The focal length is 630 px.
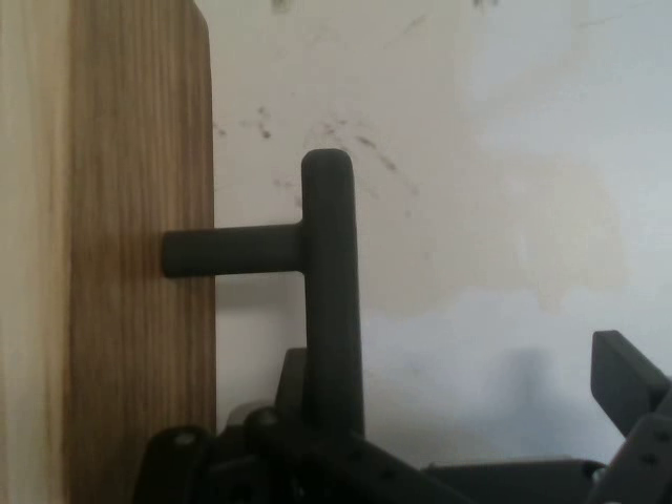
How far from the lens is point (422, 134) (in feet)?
0.82

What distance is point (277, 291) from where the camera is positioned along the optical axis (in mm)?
249

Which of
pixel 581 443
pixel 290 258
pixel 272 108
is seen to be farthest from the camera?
pixel 272 108

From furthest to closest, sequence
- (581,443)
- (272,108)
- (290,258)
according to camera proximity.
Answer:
1. (272,108)
2. (581,443)
3. (290,258)

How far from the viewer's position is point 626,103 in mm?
245

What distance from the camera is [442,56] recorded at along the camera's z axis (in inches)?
10.00

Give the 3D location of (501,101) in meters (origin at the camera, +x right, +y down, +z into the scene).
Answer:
(0.064, -0.059, 0.250)

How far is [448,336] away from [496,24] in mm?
125

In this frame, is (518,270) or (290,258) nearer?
(290,258)

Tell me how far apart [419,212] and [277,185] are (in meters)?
0.06

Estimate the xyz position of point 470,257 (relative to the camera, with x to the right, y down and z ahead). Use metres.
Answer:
(0.051, 0.003, 0.243)

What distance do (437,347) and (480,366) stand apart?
0.057ft

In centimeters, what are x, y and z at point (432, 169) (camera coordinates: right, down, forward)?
(3.7, -3.2, 24.9)

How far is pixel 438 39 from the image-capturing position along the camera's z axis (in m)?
0.26

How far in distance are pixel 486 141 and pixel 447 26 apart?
0.162 feet

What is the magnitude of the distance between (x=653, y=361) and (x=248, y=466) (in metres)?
0.17

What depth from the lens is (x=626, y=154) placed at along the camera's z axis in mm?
243

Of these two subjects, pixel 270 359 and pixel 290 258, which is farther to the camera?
pixel 270 359

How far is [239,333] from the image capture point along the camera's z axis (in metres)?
0.25

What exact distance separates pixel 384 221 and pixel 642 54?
118mm

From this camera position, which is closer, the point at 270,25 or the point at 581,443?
the point at 581,443

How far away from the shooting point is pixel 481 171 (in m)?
0.25

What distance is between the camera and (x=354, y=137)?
254mm
